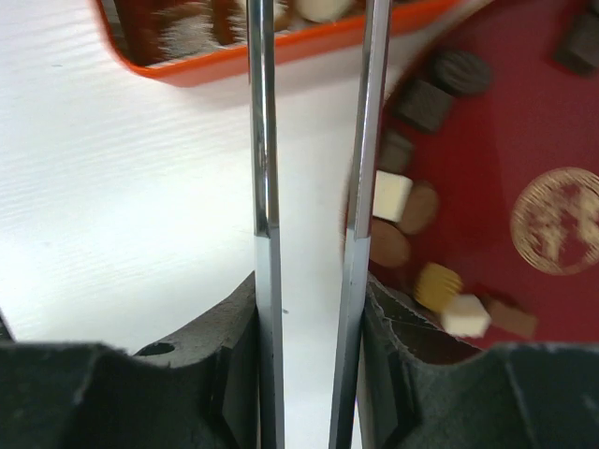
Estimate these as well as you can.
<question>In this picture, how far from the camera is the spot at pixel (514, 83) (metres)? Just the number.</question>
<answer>0.240</answer>
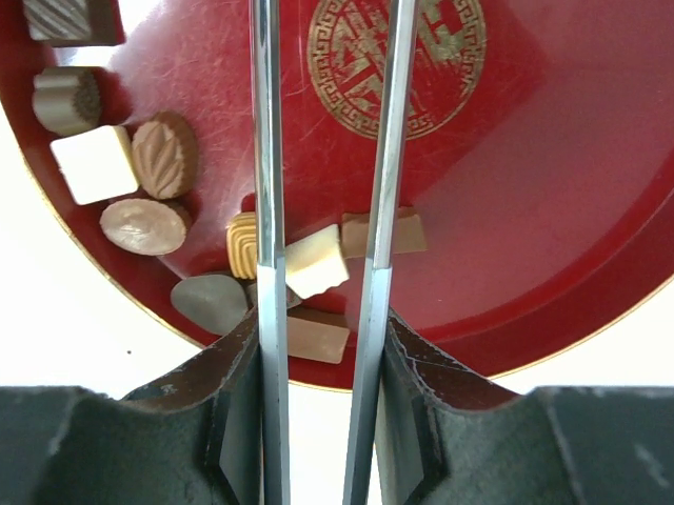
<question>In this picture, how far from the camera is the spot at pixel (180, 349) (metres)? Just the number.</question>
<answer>0.239</answer>
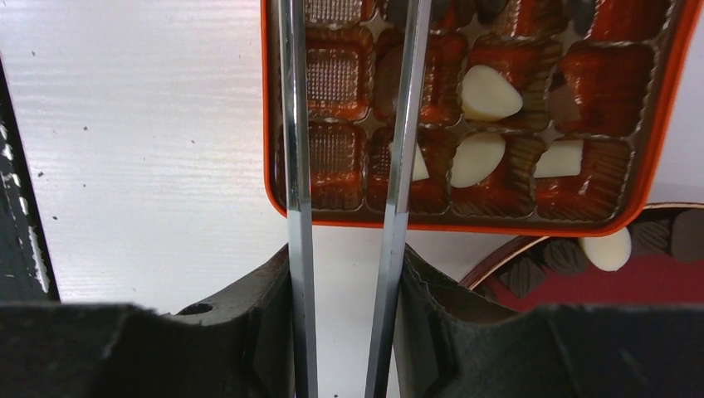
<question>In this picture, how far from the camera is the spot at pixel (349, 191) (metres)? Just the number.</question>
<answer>0.187</answer>
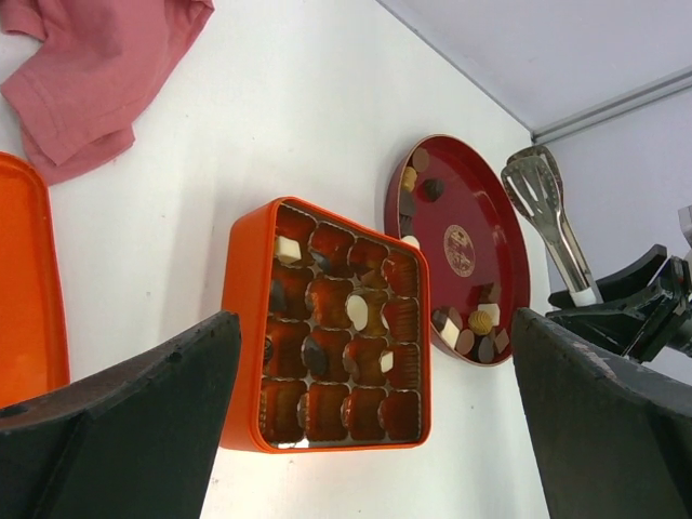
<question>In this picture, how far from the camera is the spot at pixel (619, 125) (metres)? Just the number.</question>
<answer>0.846</answer>
